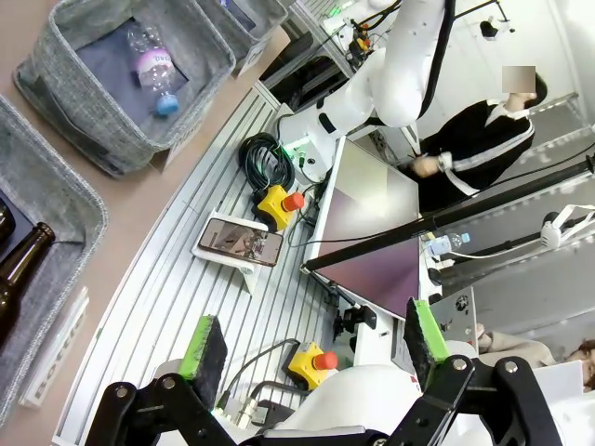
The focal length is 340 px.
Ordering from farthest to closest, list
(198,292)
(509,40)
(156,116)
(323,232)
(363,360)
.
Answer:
1. (509,40)
2. (323,232)
3. (363,360)
4. (198,292)
5. (156,116)

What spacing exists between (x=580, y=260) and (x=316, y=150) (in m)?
2.56

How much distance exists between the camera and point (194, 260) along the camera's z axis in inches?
23.48

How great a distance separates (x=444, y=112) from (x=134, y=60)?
3.61m

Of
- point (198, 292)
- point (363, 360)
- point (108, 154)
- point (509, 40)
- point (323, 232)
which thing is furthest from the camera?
point (509, 40)

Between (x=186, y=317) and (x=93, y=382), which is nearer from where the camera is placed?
(x=93, y=382)

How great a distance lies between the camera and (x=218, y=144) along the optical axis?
2.412 ft

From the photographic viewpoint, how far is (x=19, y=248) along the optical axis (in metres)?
0.24

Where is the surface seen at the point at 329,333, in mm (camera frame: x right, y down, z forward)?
(81, 269, 837)

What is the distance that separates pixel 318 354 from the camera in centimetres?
65.6

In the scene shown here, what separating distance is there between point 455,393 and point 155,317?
20.09 inches

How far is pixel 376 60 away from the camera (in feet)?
2.37

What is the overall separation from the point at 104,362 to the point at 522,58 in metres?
3.86

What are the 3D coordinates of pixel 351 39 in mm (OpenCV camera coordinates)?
(317, -1115, 1758)

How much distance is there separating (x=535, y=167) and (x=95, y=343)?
3497 millimetres

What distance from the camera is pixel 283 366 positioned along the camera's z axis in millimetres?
661

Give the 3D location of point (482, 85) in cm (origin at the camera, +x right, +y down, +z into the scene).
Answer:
(194.2, -149.9, 295.2)

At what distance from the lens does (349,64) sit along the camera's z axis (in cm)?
174.3

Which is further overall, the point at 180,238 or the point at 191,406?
the point at 180,238

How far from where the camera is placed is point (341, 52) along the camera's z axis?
1.68m

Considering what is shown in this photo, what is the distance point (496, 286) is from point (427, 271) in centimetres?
177.3

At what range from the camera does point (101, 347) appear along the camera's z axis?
0.41 metres
